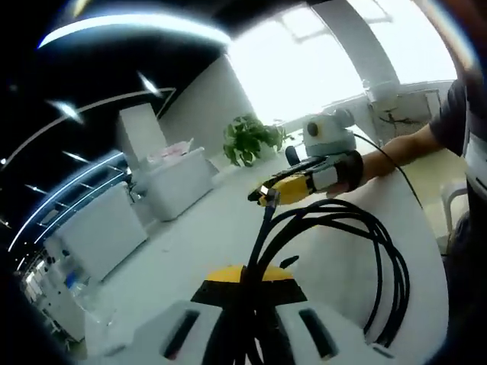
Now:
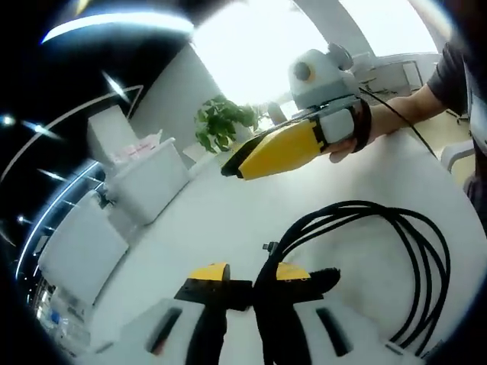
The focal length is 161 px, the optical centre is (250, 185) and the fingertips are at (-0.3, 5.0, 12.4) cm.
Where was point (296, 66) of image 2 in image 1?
[309, 124]
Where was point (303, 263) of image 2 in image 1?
[292, 267]
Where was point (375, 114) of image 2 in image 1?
[366, 163]
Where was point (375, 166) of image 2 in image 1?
[366, 200]
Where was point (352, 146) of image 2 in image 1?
[345, 187]
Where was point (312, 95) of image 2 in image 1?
[318, 148]
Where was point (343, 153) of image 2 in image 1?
[338, 192]
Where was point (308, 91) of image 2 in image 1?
[315, 144]
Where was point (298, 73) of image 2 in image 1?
[310, 130]
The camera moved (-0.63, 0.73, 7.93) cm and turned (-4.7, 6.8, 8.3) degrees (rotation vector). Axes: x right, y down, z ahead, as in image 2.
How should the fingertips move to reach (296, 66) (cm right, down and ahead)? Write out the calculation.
In image 1: (309, 124)
Lens distortion: too large to triangulate
Depth by eye: about 13.7 cm
Right of the camera: about 5.1 cm
Down from the camera: about -13.2 cm
Offset = (right, down, depth) - fingertips = (5.1, -13.2, 13.7) - (-0.3, 5.0, 12.4) = (5.4, -18.2, 1.3) cm
Between the fingers? no
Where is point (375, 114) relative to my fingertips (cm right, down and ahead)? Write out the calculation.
In image 1: (366, 163)
Lens distortion: too large to triangulate
Depth by eye: about 15.7 cm
Right of the camera: about 17.3 cm
Down from the camera: about -9.8 cm
Offset = (right, down, depth) - fingertips = (17.3, -9.8, 15.7) - (-0.3, 5.0, 12.4) = (17.6, -14.8, 3.3) cm
Between the fingers? no
